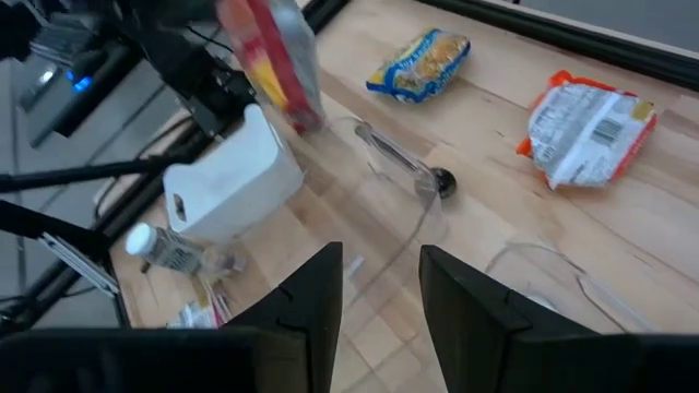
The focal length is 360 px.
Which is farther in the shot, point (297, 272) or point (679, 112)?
point (679, 112)

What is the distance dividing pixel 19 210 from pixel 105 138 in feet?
7.847

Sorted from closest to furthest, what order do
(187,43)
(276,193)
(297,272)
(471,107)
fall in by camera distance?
1. (297,272)
2. (471,107)
3. (276,193)
4. (187,43)

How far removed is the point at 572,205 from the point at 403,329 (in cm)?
22.4

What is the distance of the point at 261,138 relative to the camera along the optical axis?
0.572 m

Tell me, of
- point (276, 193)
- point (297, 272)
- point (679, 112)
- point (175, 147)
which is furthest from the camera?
point (175, 147)

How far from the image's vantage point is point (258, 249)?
1.729 feet

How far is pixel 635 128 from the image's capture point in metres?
0.345

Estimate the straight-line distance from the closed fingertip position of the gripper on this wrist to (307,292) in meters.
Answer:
0.043

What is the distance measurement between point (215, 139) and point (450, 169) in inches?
17.71

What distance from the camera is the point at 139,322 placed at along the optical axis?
56.9 cm

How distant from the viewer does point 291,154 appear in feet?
1.826

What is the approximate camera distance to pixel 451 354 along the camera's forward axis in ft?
0.267

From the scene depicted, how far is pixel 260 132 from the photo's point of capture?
1.853ft

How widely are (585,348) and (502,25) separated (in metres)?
0.569

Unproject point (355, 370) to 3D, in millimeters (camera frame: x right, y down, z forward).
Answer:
(6, 191, 392)

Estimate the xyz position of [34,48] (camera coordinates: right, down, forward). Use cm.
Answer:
(-112.8, -53.7, 125.4)

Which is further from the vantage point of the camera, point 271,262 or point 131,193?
point 131,193

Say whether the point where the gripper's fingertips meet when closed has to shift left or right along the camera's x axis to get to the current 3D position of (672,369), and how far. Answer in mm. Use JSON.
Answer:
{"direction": "right", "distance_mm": 22}

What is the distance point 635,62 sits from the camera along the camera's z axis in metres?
0.394

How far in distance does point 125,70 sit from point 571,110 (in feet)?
3.615

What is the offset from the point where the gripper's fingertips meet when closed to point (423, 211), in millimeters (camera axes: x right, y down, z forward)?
(80, -3, 332)

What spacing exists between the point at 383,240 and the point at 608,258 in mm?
233

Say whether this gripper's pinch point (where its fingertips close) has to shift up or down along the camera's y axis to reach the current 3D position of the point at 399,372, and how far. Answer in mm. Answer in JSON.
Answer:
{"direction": "down", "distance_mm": 166}

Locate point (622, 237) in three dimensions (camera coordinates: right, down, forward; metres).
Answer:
(0.264, 0.037, 0.340)

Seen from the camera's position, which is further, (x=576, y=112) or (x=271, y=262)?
(x=271, y=262)

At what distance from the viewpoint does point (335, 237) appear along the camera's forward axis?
18.84 inches
